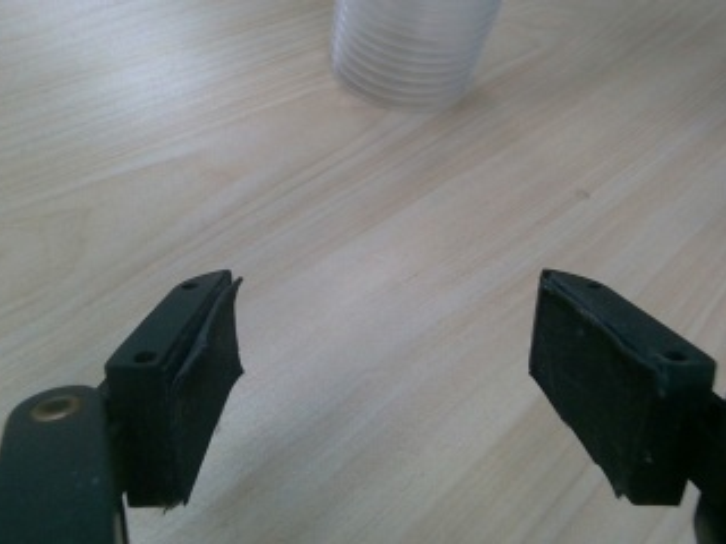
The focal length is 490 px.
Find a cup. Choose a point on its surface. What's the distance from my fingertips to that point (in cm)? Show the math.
Where the fingertips would meet: at (380, 304), depth ≈ 11.4 cm
Cup: at (407, 41), depth ≈ 20.0 cm
Forward = object depth - fingertip depth = 20.0 - 11.4 = 8.6 cm
Right of the fingertips ≈ 1.8 cm
Down from the fingertips ≈ -10.1 cm
Total distance = sqrt(forward^2 + right^2 + down^2) = sqrt(8.6^2 + 1.8^2 + (-10.1)^2) = 13.4 cm
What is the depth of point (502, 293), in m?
0.178
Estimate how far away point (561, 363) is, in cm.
9.3
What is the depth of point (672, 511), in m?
0.136
